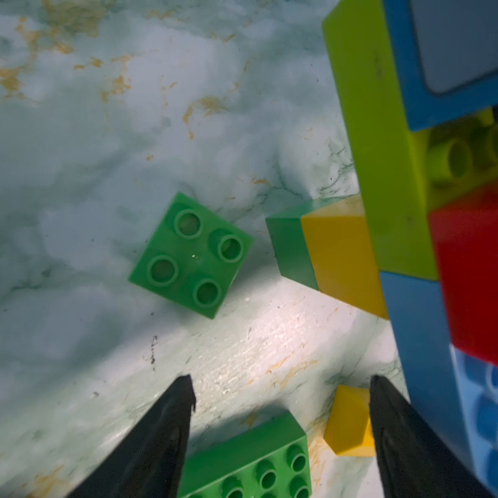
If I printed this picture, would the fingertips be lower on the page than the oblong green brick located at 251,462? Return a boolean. false
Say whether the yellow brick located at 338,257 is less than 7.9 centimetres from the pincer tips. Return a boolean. true
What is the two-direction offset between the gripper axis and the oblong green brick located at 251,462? left 1.1 centimetres / down 5.8 centimetres
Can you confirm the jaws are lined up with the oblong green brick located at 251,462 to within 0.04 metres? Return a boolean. false
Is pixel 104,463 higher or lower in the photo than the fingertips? lower
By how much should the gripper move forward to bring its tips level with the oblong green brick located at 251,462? approximately 0.8 centimetres
